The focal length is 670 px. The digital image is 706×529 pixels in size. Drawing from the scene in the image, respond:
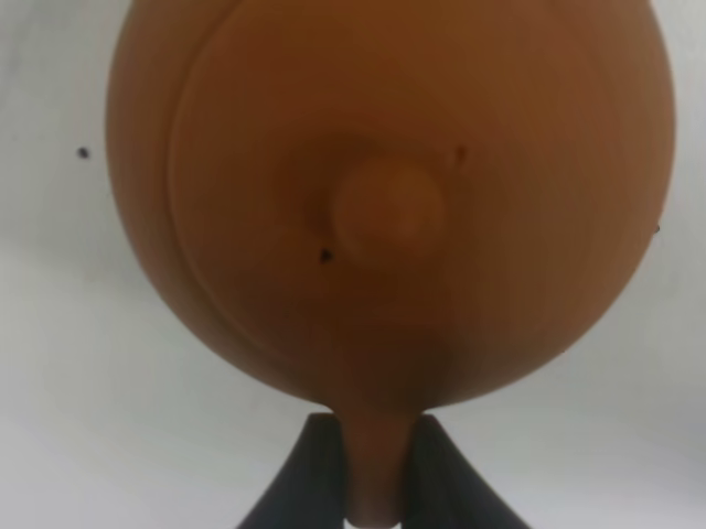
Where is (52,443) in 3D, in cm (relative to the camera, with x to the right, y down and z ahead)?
(-7.4, 4.6, 16.9)

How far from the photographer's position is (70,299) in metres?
0.145

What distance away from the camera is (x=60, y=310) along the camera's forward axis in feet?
0.481

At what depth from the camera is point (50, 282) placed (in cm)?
14.4

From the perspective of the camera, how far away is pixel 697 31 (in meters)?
0.127

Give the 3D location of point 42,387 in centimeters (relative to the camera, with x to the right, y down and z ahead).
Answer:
(-7.2, 3.0, 15.8)

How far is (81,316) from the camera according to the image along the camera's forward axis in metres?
0.147

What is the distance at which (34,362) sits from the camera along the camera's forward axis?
15.4 centimetres

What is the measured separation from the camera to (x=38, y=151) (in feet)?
0.427

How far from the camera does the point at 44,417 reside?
16.4cm

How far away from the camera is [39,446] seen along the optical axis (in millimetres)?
170
